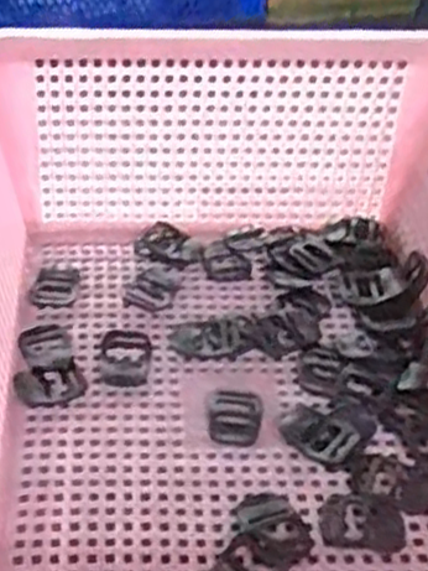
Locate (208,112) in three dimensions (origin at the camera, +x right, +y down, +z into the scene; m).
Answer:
(-0.004, -0.112, 0.577)

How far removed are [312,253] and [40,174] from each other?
0.617 ft

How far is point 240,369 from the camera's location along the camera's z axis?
0.50m

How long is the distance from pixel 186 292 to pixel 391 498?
0.616ft

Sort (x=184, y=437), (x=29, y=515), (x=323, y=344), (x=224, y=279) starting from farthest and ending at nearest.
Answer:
(x=224, y=279) > (x=323, y=344) > (x=184, y=437) > (x=29, y=515)

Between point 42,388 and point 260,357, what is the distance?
129 millimetres

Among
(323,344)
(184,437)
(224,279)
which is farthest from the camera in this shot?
(224,279)

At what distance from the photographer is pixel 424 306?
537 millimetres

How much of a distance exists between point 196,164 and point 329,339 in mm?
153

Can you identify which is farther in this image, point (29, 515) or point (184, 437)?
point (184, 437)

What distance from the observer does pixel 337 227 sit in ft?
2.00

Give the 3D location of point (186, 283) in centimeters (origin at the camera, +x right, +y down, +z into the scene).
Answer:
(-1.8, -0.2, 56.2)

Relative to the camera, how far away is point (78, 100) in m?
0.57

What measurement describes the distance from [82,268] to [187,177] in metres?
0.10

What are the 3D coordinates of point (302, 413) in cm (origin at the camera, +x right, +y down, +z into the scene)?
(4.8, 7.0, 47.9)

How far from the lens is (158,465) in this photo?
0.45 meters

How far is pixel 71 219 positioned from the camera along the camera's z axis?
1.970 feet

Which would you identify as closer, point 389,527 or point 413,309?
point 389,527

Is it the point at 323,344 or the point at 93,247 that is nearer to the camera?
the point at 323,344

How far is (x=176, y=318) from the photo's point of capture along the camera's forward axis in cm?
53.6

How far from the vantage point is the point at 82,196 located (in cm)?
59.5

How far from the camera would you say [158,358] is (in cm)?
50.7

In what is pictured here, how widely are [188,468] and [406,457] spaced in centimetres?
11.5
